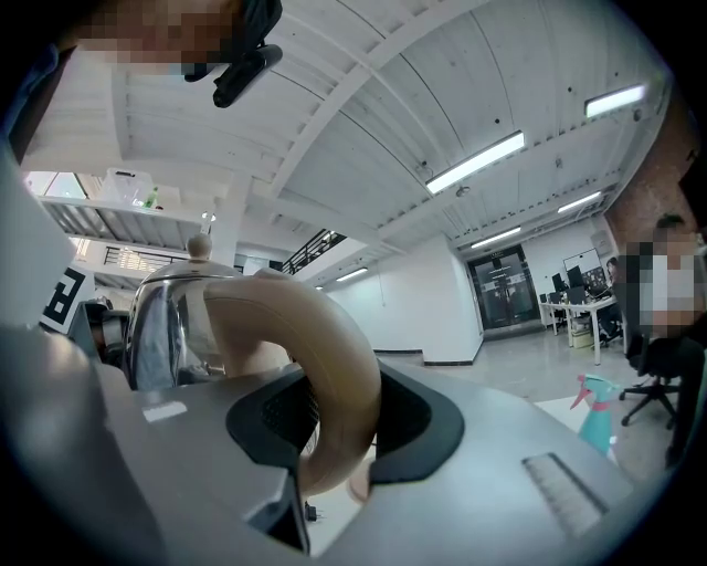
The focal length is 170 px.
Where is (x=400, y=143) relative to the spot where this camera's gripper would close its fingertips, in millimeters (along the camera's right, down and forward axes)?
(524, -1505, 1369)

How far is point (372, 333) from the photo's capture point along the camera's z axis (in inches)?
174.51

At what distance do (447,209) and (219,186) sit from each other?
342.3 cm

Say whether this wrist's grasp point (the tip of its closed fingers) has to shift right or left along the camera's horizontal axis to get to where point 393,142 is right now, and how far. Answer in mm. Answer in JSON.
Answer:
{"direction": "right", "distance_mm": 448}

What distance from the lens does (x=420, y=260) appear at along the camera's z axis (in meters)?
3.733

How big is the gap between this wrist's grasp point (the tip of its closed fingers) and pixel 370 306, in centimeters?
456.5

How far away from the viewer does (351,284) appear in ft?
17.068

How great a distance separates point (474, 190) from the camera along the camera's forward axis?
1.999 metres

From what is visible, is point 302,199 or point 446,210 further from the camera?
point 446,210

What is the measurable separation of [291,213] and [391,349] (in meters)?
3.686

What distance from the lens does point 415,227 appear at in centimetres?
321.4

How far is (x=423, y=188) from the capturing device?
2167mm

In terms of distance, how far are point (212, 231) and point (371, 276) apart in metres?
3.924

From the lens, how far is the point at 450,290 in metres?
3.179

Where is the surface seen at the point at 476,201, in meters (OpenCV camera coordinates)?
(2.219, -1.375, 2.441)

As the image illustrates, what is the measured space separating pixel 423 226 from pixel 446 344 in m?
2.461

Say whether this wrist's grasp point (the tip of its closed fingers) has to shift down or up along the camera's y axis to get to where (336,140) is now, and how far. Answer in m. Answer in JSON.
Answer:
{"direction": "up", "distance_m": 1.453}

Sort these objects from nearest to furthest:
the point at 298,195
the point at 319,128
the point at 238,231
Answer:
the point at 319,128
the point at 238,231
the point at 298,195

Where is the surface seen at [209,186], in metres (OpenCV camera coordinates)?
(-1.553, -1.009, 1.363)

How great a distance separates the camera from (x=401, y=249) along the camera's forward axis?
12.483 ft

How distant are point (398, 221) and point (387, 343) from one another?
9.574 ft

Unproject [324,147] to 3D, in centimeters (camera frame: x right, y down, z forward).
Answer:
(-29.0, -137.1, 148.4)

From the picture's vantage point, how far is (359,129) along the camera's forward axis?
4.331ft

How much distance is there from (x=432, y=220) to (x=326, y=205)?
204.2cm

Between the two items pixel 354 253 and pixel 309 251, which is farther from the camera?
pixel 309 251

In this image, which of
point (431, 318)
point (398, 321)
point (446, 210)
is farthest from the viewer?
point (398, 321)
